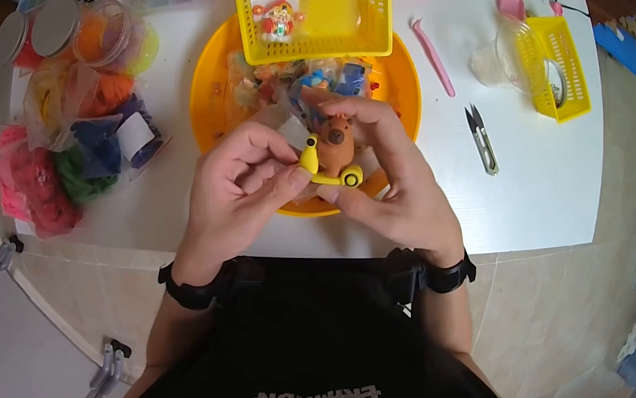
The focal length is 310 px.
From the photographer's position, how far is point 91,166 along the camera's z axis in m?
0.297

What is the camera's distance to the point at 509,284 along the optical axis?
1.216 meters

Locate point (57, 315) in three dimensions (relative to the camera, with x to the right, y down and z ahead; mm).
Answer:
(-1209, 567, 987)

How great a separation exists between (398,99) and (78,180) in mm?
431

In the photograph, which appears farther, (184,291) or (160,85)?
(160,85)

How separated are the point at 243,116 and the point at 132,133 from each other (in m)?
0.140

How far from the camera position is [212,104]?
1.143ft

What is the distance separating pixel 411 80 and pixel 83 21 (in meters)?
0.401

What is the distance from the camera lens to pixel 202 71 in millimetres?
310

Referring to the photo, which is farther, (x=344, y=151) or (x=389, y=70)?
(x=389, y=70)

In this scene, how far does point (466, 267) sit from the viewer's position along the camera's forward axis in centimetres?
27.9

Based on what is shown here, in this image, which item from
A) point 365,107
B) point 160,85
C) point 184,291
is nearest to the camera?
point 365,107

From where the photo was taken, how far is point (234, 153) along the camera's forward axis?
22.4 cm

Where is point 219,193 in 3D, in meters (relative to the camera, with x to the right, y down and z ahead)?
(-0.075, -0.004, 0.228)

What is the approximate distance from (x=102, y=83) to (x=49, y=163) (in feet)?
0.453

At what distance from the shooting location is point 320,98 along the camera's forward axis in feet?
0.747

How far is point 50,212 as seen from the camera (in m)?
0.300

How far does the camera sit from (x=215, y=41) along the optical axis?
30.2cm

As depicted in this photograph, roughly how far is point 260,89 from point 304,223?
0.571 feet

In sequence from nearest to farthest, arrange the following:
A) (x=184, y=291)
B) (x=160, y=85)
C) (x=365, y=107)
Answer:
(x=365, y=107) < (x=184, y=291) < (x=160, y=85)

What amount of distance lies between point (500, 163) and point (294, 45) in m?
0.324

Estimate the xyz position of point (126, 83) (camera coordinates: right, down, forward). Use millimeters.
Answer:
(-241, -150, 319)
